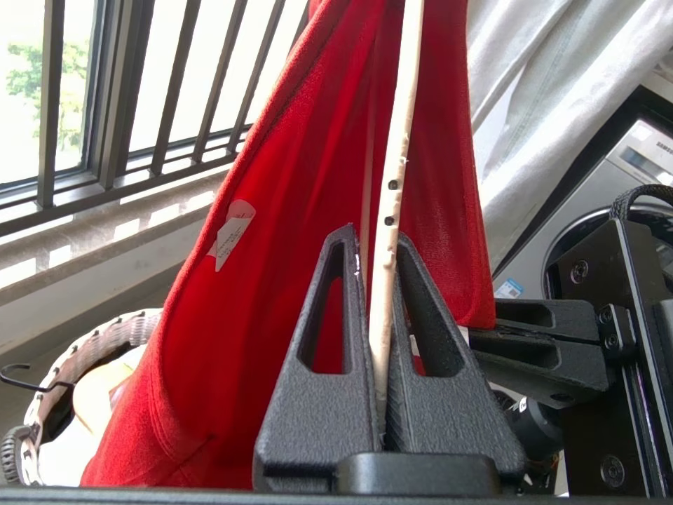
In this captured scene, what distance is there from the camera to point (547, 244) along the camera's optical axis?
154.2 centimetres

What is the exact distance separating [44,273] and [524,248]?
1.394 metres

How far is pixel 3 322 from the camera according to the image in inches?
32.66

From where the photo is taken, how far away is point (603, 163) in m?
1.376

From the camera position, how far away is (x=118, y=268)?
1.039 metres

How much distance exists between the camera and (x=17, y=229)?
0.851 m

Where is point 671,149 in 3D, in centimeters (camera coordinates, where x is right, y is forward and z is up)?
(94.1, 128.6, 29.0)

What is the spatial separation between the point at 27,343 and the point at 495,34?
106.6 cm

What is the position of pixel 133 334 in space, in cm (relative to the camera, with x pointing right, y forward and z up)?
(-34.5, 76.1, -14.1)

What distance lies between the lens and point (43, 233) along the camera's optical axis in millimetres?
907

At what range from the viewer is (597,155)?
1364 millimetres

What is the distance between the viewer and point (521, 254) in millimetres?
1574

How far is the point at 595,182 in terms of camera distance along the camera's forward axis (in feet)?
4.622

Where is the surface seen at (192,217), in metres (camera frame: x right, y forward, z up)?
(-0.380, 1.191, 0.092)
